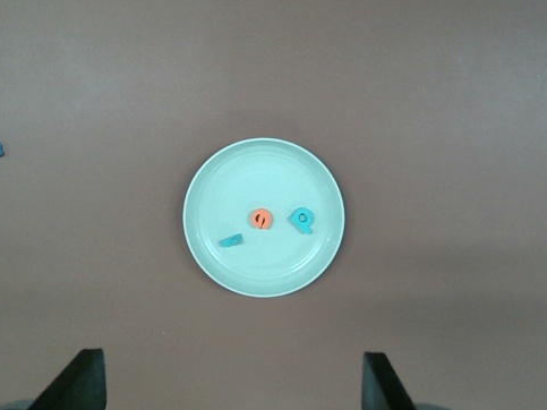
What's the minimum gripper opening that fits around the pale plate at (272, 174) in inches?
Answer:
7.8 inches wide.
